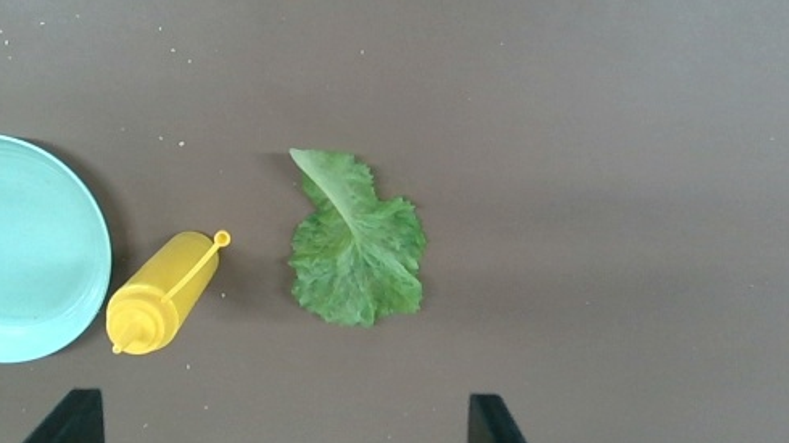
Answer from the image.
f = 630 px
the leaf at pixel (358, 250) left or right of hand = right
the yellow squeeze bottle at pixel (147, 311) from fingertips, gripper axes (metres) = left by 0.103, down by 0.048 and forward by 0.223
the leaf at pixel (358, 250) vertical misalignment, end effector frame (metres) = down by 0.039
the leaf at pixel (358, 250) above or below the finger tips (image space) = above
